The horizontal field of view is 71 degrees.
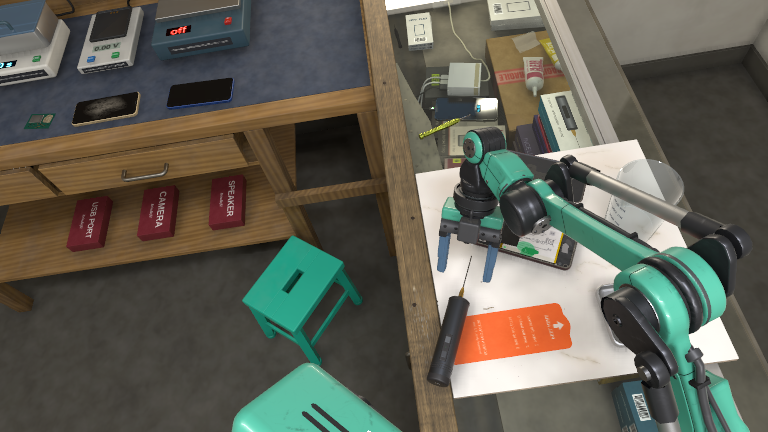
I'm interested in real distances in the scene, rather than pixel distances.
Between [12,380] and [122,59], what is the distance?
111.6 centimetres

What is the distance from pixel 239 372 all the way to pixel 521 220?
1282 mm

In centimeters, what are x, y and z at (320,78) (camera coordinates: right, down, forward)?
(-14.2, -30.7, 120.3)

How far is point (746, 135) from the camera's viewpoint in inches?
72.71

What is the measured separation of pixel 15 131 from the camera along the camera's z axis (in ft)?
4.029

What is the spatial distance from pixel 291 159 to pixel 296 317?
571mm

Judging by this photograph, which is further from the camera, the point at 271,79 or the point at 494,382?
the point at 271,79

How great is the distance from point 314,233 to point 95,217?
68.4cm

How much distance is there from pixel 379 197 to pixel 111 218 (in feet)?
2.899

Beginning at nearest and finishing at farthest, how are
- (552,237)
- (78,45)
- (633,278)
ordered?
(633,278)
(552,237)
(78,45)

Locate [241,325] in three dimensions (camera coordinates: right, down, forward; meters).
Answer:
(-0.448, 0.344, 1.695)

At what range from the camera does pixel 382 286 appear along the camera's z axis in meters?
1.709

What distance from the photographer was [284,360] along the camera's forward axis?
161.9cm

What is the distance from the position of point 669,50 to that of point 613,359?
1.615 m

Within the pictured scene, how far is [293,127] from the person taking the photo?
1817 mm

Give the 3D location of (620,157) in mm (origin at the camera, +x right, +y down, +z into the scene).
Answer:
(392, -97, 896)

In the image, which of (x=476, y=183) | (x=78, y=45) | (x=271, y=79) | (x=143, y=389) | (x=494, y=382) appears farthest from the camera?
(x=143, y=389)

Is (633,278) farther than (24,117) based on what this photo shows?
No

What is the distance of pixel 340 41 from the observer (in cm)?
126.0

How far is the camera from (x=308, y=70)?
1.221 meters

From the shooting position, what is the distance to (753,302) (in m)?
1.547

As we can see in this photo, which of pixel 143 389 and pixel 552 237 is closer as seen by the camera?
pixel 552 237

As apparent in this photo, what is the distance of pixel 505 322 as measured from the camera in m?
0.770
